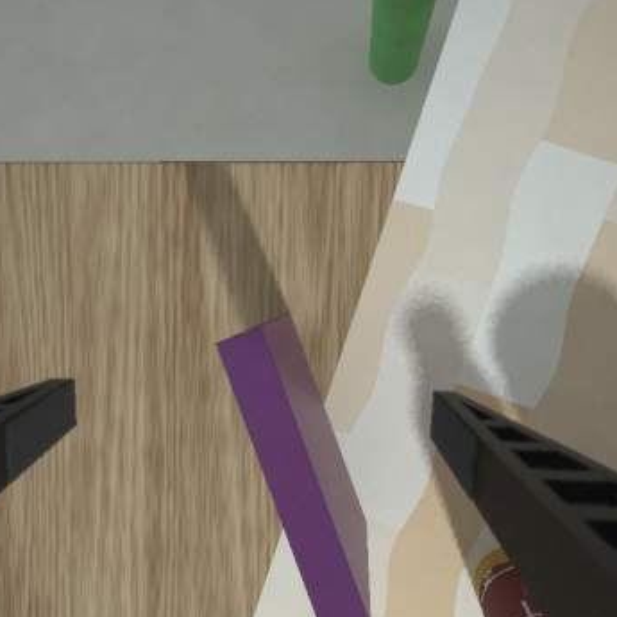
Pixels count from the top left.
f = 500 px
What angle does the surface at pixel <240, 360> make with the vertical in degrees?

90

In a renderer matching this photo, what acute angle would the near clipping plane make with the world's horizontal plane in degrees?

6

